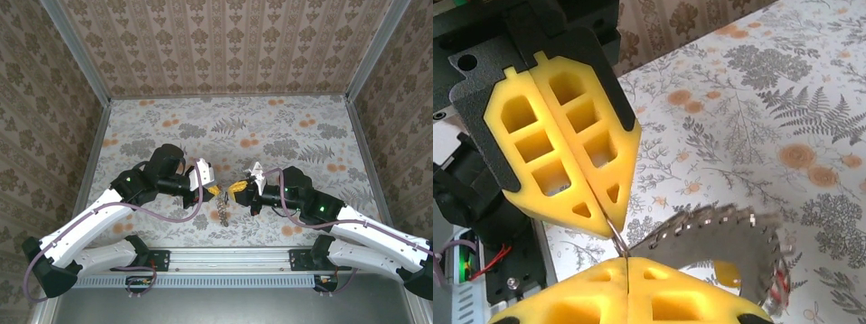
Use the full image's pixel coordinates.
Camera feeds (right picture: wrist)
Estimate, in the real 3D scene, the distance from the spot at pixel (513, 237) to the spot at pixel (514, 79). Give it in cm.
37.7

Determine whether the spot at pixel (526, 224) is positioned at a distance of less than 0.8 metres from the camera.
Yes

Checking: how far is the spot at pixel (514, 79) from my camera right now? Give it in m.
0.109

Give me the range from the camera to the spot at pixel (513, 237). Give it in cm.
44.2

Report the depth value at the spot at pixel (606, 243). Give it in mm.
423

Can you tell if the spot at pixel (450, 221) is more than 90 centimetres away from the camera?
No

